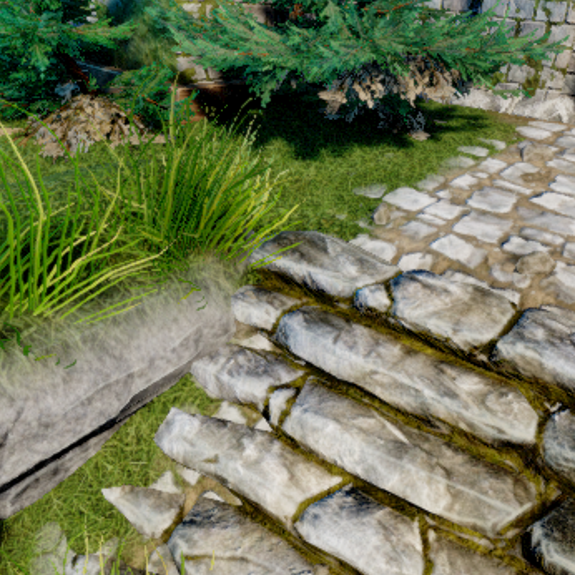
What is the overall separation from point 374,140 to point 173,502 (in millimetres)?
3241

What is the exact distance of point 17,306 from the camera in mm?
2351

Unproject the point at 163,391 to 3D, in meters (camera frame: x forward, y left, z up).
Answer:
(2.91, 0.65, -0.56)

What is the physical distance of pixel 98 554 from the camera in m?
2.54

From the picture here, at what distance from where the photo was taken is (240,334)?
305 centimetres

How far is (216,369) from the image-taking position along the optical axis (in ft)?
9.34

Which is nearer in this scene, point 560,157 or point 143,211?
point 143,211

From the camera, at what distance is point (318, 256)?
3.13 meters

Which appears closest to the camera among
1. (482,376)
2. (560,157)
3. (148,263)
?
(482,376)

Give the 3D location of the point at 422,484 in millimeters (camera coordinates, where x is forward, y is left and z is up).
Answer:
(2203, -587, -852)

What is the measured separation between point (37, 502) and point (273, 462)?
3.75 feet

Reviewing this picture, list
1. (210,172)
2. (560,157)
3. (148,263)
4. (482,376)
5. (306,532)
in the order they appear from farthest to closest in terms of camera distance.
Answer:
(560,157) > (210,172) > (148,263) > (482,376) > (306,532)

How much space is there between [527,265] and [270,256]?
1.47m

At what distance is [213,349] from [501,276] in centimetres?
166

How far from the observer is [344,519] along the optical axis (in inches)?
89.0

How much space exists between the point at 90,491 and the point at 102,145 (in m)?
2.61

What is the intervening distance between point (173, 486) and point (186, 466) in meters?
0.12

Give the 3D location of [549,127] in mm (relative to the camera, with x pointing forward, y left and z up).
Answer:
(4760, -2438, 1482)

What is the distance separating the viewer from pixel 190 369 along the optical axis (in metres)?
2.93

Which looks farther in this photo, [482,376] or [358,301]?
[358,301]

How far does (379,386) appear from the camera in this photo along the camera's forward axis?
8.33ft

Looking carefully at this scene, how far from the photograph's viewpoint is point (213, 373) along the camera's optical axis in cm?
283

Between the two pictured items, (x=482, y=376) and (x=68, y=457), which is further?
(x=68, y=457)
